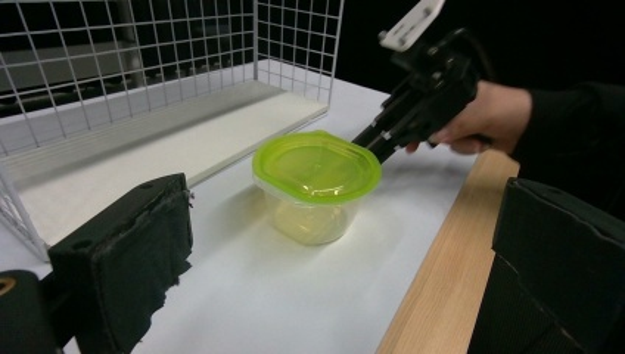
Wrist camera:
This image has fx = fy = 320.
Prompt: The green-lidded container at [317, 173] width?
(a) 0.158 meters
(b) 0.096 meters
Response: (b)

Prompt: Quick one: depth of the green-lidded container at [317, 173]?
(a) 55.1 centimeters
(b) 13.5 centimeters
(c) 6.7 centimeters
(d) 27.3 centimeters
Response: (d)

